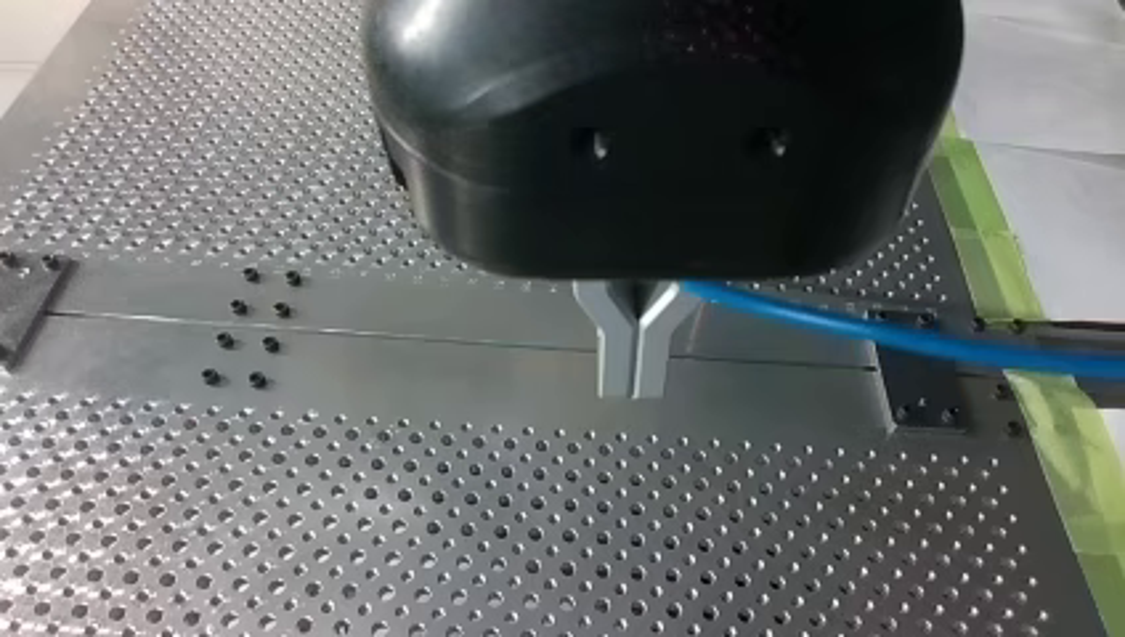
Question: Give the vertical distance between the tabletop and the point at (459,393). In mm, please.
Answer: 0mm

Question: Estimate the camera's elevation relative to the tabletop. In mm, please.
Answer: 443mm

